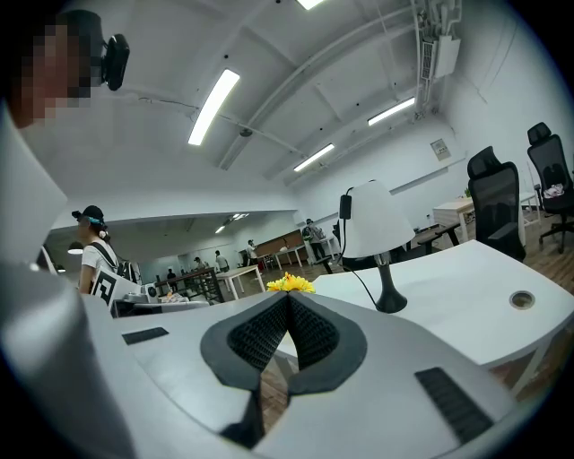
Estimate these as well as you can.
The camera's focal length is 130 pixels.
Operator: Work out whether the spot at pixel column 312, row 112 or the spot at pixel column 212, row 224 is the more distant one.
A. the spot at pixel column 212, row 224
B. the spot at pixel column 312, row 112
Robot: A
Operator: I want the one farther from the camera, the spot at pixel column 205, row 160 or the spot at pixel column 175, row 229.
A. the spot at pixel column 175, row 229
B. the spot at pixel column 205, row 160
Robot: A
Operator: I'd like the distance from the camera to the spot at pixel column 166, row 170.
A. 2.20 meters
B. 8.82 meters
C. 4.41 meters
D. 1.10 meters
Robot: A
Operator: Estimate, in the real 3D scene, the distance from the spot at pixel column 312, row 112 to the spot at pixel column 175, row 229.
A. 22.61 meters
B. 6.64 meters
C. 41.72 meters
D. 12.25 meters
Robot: B
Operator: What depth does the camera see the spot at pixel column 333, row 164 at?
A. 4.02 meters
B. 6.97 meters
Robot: A
